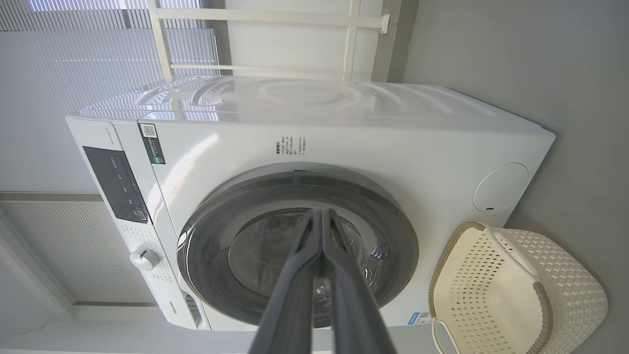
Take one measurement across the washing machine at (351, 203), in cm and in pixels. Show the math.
Physical size ≈ 75.2 cm
Edge pixels: (106, 203), (516, 203)
Size in the image = 516 - 106 = 410 px
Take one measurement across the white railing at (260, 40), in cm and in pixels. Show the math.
Physical size ≈ 74.2 cm
Edge pixels: (155, 40), (355, 40)
Size in the image = 355 - 155 = 200 px
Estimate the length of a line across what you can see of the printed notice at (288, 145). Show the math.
Physical size ≈ 4.6 cm
Edge pixels: (275, 145), (306, 145)
Size in the image = 306 - 275 = 31 px
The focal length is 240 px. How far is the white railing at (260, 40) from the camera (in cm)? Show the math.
Depth = focal length * physical size / size in the image = 240 * 74.2 / 200 = 89.0 cm
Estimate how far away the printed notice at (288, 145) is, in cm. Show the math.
Depth = focal length * physical size / size in the image = 240 * 4.6 / 31 = 35.6 cm
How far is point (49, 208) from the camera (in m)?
1.22
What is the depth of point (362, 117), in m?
0.38
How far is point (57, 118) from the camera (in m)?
1.01
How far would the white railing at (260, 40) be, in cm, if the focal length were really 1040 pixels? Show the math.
Depth = focal length * physical size / size in the image = 1040 * 74.2 / 200 = 385.8 cm
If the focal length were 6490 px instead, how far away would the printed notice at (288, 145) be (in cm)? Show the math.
Depth = focal length * physical size / size in the image = 6490 * 4.6 / 31 = 963.0 cm
